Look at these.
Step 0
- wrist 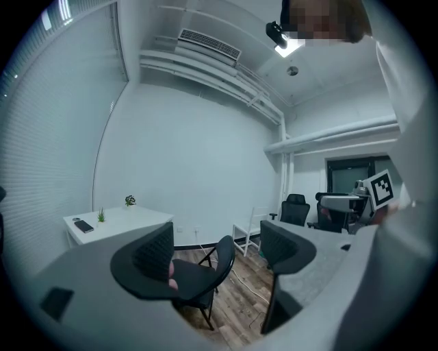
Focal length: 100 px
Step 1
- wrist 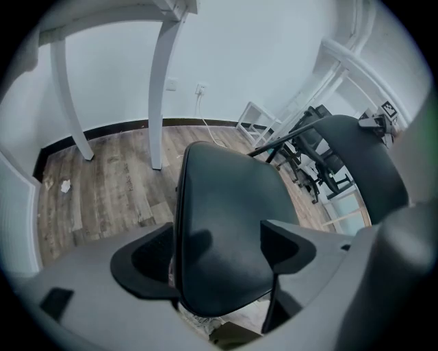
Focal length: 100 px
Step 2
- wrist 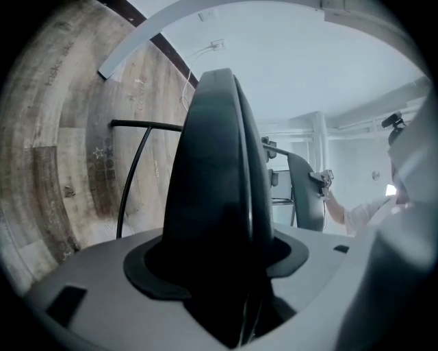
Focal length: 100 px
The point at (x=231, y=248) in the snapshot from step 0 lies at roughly 1.8 feet from the camera.
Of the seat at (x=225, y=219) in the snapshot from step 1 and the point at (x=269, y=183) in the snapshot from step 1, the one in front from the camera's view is the seat at (x=225, y=219) in the snapshot from step 1.
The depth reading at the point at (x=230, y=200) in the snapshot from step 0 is 5.9 feet.
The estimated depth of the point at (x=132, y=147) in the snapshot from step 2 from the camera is 1.1 feet.
